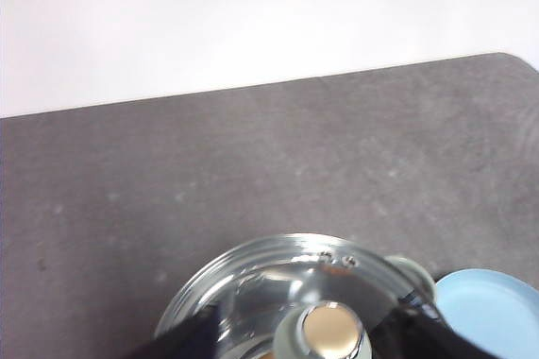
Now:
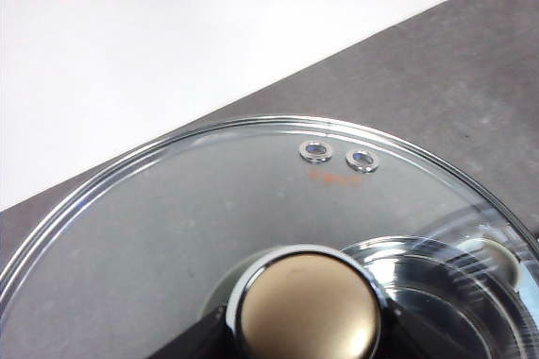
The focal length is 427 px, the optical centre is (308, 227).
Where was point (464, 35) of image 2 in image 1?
[378, 101]
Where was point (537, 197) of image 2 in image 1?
[434, 247]
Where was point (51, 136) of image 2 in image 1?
out of view
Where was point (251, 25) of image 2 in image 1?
[182, 21]
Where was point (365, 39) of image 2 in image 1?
[289, 80]
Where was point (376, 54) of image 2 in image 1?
[298, 95]
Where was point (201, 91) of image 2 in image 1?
[107, 74]
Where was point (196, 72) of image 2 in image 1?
[107, 50]
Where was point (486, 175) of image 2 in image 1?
[391, 220]
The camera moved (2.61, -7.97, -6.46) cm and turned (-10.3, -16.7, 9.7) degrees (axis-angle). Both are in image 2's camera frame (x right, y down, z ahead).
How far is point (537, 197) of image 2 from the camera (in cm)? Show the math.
In image 1: (434, 247)
Lens distortion: small
Without the rotation = (434, 247) rotated by (10.3, 16.7, -9.7) degrees = (584, 130)
Parallax in y = 130 − 197 = -67 px
Pixels from centre = 130 − 227 = -97 px
Depth = (focal length × move down − pixels from centre × move ahead) / parallax = (427 × (-7.97) − (-97) × (-6.46)) / (-67) = (-3403.19 − 626.62) / (-67) = -4029.81 / (-67) = 60.1 cm
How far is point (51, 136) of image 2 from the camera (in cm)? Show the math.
In image 1: out of view, so can't triangulate
Depth by eye ≈ 67.0 cm
